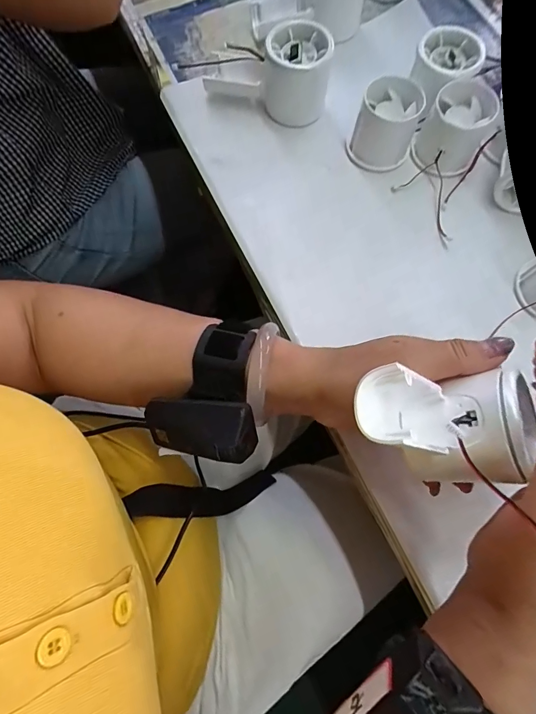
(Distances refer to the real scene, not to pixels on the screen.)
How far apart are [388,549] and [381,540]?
1.0 cm

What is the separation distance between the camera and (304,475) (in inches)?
17.61

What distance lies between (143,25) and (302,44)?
0.651 ft

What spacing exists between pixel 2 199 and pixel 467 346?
50.7 cm

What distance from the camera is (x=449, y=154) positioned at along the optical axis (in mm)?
337

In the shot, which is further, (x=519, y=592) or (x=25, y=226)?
(x=25, y=226)

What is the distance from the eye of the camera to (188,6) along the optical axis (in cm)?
41.2

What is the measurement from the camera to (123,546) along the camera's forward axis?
19.5cm

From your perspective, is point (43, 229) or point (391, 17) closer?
point (391, 17)

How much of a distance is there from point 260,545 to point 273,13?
539mm

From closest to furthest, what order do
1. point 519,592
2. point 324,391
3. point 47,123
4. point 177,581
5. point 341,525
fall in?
point 519,592 → point 324,391 → point 177,581 → point 341,525 → point 47,123

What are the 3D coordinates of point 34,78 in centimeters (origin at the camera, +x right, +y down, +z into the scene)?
(-25.7, -30.6, 42.1)

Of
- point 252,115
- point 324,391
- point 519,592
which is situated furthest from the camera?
point 252,115

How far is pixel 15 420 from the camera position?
7.03 inches

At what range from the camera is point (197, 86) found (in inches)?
14.83

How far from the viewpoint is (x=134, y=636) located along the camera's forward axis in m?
0.18

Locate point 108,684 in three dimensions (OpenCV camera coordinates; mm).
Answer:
(-67, 137, 160)

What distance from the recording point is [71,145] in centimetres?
49.7

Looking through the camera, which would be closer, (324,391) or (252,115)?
(324,391)

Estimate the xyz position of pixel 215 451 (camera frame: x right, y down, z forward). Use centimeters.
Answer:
(-3.0, 5.4, 22.0)

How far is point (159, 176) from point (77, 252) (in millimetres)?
184

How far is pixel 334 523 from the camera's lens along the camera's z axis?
0.42 meters

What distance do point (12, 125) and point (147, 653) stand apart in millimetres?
508
